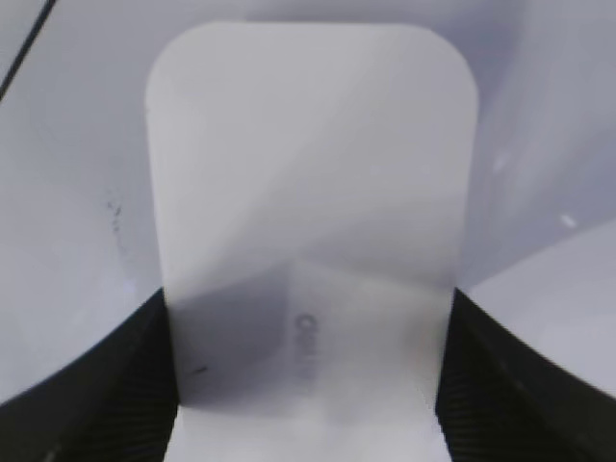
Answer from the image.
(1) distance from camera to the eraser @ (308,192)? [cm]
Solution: 9.2 cm or so.
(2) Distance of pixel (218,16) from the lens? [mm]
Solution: 116 mm or so.
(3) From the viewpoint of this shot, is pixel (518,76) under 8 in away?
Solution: Yes
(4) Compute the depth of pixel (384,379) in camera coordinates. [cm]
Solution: It's roughly 10.6 cm from the lens.
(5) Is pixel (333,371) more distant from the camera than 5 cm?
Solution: Yes
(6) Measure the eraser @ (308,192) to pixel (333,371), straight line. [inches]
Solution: About 1.6 in.
